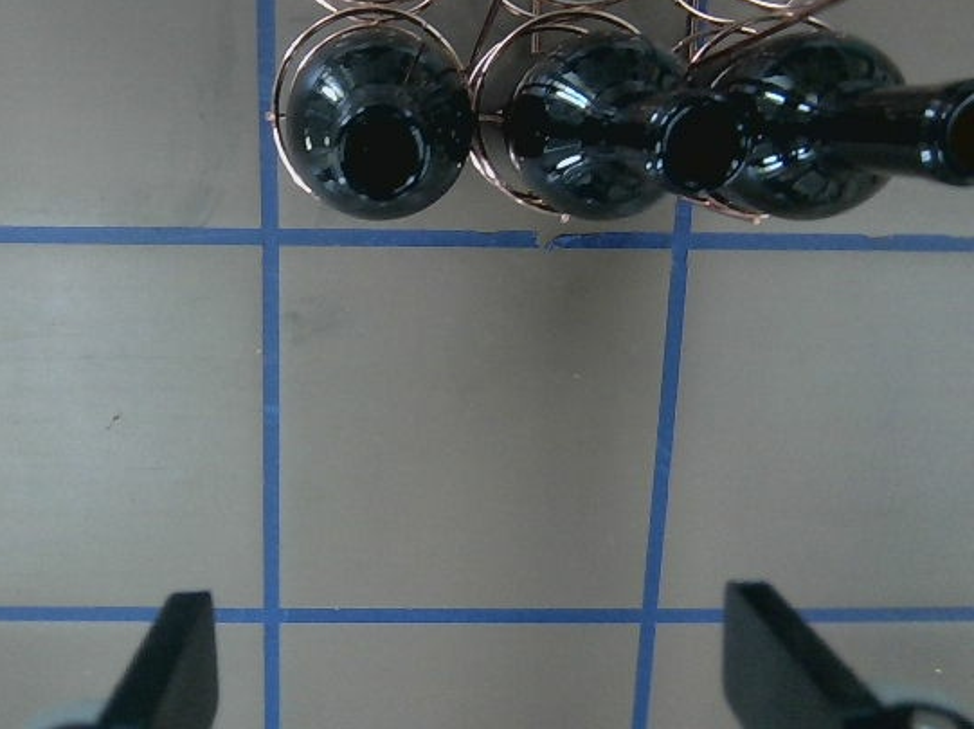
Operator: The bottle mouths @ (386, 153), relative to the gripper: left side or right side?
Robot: left
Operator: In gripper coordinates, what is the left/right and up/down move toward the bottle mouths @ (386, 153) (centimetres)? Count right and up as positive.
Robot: (-1.6, 8.8)
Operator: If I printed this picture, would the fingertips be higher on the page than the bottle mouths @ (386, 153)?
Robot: no
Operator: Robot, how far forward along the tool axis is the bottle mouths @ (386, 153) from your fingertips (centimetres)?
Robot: 7.4
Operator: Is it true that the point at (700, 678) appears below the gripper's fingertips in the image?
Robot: yes
